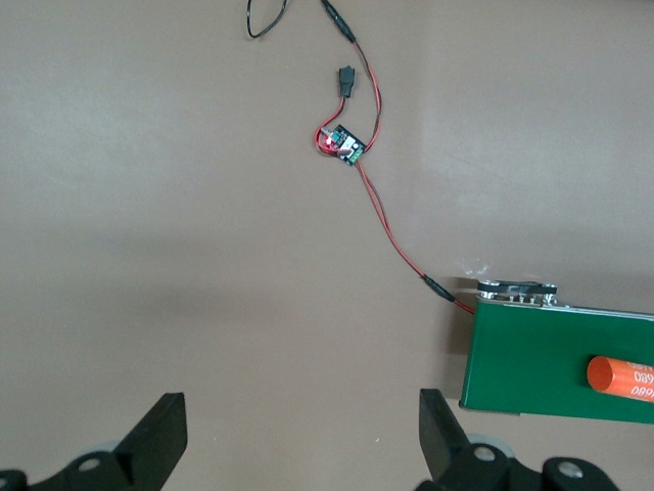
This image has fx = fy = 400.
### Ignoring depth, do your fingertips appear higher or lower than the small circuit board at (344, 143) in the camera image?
The fingertips are lower in the camera image.

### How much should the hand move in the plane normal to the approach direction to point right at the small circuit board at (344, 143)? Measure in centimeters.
To center the small circuit board at (344, 143) on the tool axis, the gripper moves 3.0 centimeters right and 17.3 centimeters up.

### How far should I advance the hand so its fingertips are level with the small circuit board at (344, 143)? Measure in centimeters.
The small circuit board at (344, 143) is 39.2 centimeters ahead.

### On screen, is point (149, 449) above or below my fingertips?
Point (149, 449) appears below the fingertips in the image.

